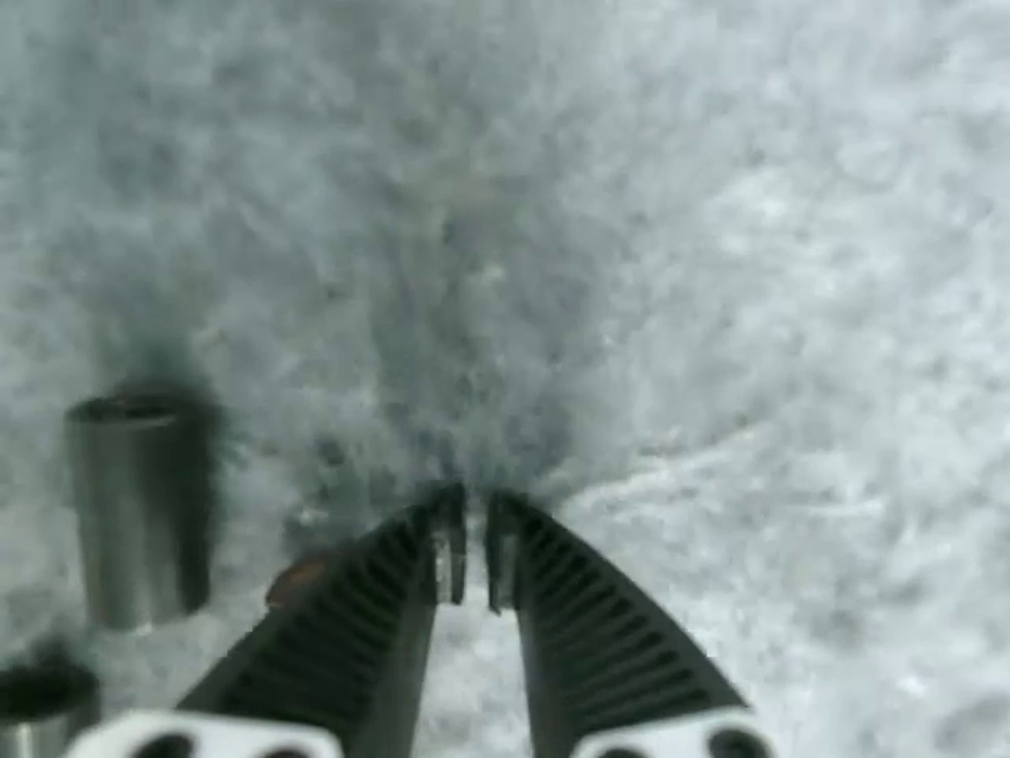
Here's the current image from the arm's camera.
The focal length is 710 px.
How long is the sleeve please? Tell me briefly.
Physically, the sleeve is about 0.038 m in length.
